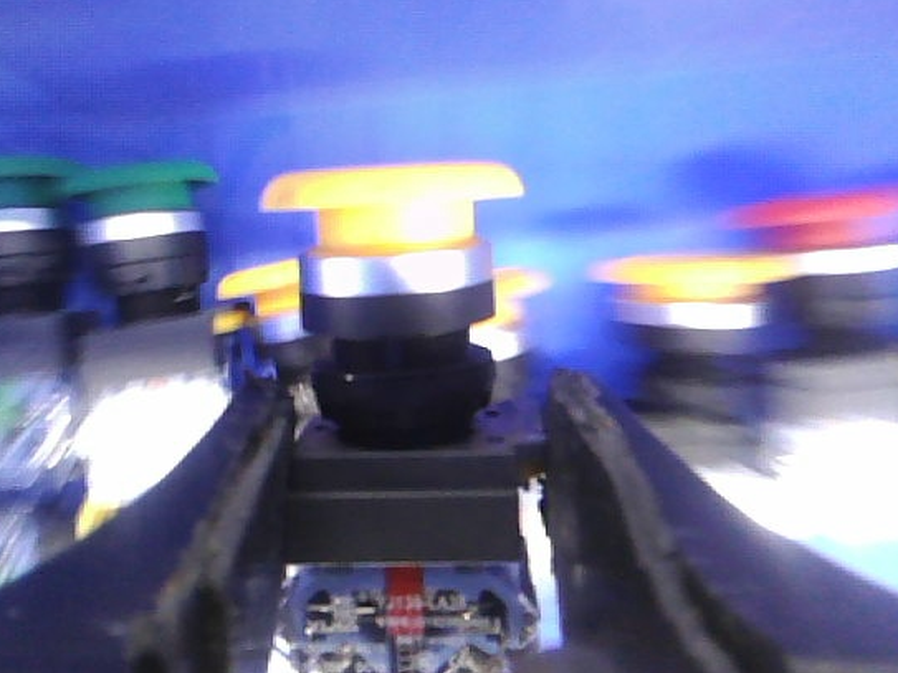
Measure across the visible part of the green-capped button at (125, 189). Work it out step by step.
Actual size: about 3.7 cm
Opposite edges: (67, 195), (215, 181)
Size in the image = sqrt((215 - 67)^2 + (195 - 181)^2) = 149 px
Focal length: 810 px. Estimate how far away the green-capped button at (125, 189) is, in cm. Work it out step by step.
Depth = focal length * actual size / size in the image = 810 * 3.7 / 149 = 20.1 cm
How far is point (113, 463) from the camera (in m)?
0.20
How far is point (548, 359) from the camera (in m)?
0.23
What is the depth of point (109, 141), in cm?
23.0
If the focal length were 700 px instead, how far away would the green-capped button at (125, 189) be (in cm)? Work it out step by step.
Depth = focal length * actual size / size in the image = 700 * 3.7 / 149 = 17.4 cm
